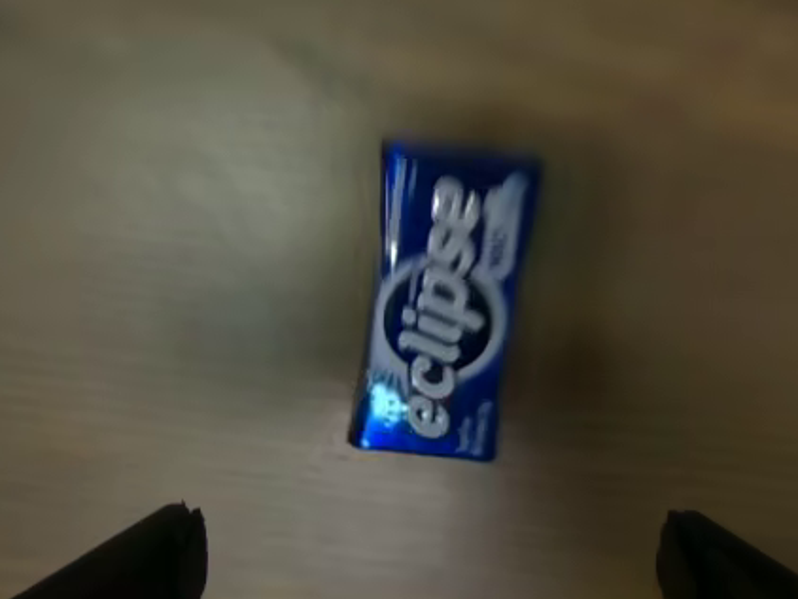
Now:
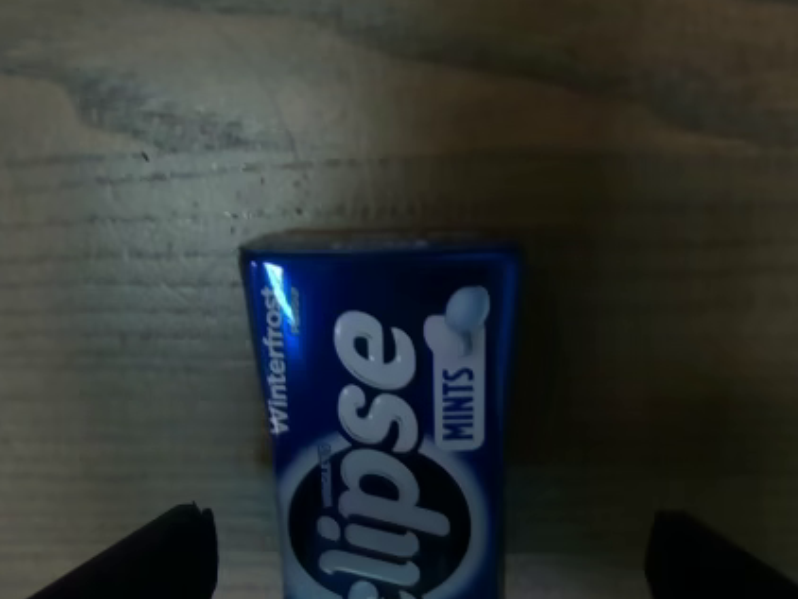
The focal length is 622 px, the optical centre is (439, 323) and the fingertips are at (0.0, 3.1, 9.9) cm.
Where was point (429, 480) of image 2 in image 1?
[474, 291]
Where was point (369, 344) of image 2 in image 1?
[453, 202]
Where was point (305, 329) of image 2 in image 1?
[416, 188]
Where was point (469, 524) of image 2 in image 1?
[493, 324]
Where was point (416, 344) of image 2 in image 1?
[481, 204]
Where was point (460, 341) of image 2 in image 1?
[505, 205]
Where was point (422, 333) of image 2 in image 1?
[485, 197]
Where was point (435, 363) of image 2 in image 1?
[490, 218]
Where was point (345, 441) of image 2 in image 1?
[428, 259]
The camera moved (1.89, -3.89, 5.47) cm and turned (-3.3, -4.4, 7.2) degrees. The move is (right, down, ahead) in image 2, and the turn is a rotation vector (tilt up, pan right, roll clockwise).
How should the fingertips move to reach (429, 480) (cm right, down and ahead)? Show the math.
Same point in image 1: (474, 291)
Lens distortion: small
With the camera's turn undone = (474, 291) rotated by (3.3, 4.4, -7.2) degrees = (516, 247)
Shift in y = 247 − 480 = -233 px
Pixels from centre = 247 − 323 = -76 px
Depth = (focal length × move down − pixels from centre × move ahead) ÷ shift = (622 × (-3.89) − (-76) × 5.47) ÷ (-233) = (-2419.58 − (-415.72)) ÷ (-233) = -2003.86 ÷ (-233) = 8.6 cm
Right of the camera = (x − centre x) × depth ÷ focal length = (429 − 439) × 8.6 ÷ 622 = -0.1 cm
Down from the camera = (y − centre y) × depth ÷ focal length = (480 − 323) × 8.6 ÷ 622 = 2.2 cm
From the fingertips = (right, down, depth) − fingertips = (-0.1, 2.2, 8.6) − (0.0, 3.1, 9.9) = (-0.1, -0.9, -1.3) cm
If I closed now, would that point be between the fingertips? maybe
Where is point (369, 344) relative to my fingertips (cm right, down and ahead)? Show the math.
Same point in image 1: (453, 202)
Lens distortion: small
With the camera's turn undone = (453, 202) rotated by (3.3, 4.4, -7.2) degrees = (484, 160)
Shift in y = 160 − 344 = -184 px
Pixels from centre = 160 − 323 = -163 px
Depth = (focal length × move down − pixels from centre × move ahead) ÷ shift = (622 × (-3.89) − (-163) × 5.47) ÷ (-184) = (-2419.58 − (-891.61)) ÷ (-184) = -1527.97 ÷ (-184) = 8.3 cm
Right of the camera = (x − centre x) × depth ÷ focal length = (369 − 439) × 8.3 ÷ 622 = -0.9 cm
Down from the camera = (y − centre y) × depth ÷ focal length = (344 − 323) × 8.3 ÷ 622 = 0.3 cm
From the fingertips = (right, down, depth) − fingertips = (-0.9, 0.3, 8.3) − (0.0, 3.1, 9.9) = (-0.9, -2.8, -1.6) cm
If I closed now, would that point be between the fingertips? no
